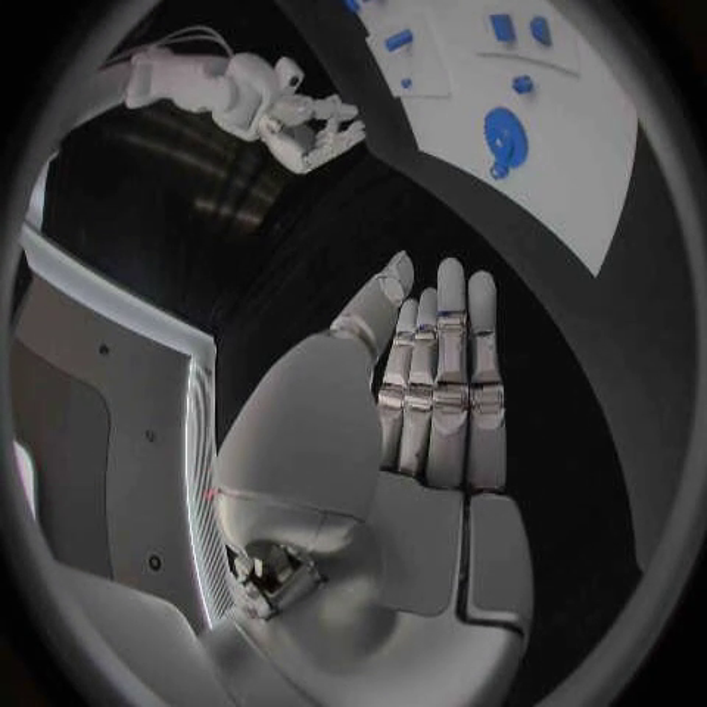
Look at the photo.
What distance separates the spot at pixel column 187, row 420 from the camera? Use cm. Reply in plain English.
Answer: The camera is separated from the spot at pixel column 187, row 420 by 104.4cm.
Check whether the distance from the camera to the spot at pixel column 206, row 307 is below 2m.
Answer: Yes
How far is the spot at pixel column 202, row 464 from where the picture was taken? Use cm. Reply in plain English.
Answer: In camera coordinates, the spot at pixel column 202, row 464 has a depth of 99.9cm.
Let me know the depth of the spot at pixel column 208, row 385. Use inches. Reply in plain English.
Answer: From the lens, the spot at pixel column 208, row 385 is about 49.6in away.
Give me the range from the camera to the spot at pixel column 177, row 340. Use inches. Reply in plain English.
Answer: The estimated depth of the spot at pixel column 177, row 340 from the camera is 46.2in.
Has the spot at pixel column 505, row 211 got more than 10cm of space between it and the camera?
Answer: Yes
